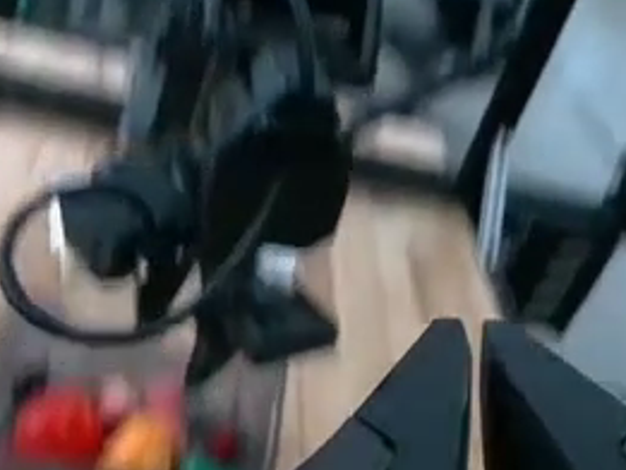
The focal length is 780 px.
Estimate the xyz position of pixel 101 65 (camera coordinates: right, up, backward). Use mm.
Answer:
(-256, 209, -995)

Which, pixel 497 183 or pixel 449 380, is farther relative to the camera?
pixel 497 183

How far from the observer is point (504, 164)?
91.8 cm

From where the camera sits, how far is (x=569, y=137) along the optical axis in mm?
2805

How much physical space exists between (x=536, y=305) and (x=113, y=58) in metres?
0.659

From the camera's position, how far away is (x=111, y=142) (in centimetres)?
89.3

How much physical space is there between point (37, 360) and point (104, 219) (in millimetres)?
250

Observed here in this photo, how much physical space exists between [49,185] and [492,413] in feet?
2.523

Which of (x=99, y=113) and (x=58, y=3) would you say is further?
(x=58, y=3)

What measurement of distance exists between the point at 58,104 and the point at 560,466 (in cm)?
90.6

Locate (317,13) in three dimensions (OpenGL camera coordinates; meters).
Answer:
(0.003, 0.104, -0.367)

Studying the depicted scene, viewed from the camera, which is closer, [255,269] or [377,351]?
[255,269]

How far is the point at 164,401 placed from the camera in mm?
594

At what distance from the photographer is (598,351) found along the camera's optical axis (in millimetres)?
2281

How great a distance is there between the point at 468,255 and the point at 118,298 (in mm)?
405

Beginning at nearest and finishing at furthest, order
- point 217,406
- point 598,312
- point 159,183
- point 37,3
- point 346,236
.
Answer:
1. point 159,183
2. point 217,406
3. point 346,236
4. point 37,3
5. point 598,312

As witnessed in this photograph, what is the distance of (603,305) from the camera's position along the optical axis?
249.8 cm

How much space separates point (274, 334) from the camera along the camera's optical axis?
1.270 ft

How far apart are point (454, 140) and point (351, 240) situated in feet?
0.952

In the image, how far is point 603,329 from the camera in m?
2.382

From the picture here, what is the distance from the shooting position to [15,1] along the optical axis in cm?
205.2

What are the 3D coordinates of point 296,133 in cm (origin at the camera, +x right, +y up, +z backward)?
(-0.7, 4.6, -35.6)

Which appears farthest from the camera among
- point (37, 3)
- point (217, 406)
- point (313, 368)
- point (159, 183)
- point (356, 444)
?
point (37, 3)
